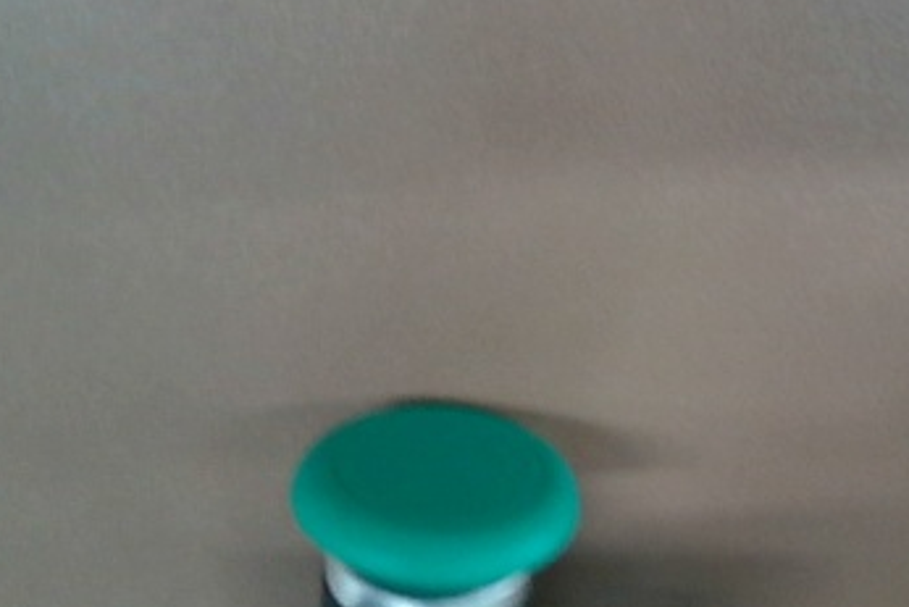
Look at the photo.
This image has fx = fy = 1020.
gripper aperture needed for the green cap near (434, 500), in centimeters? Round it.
~4 cm
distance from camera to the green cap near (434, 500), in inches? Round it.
~5 in
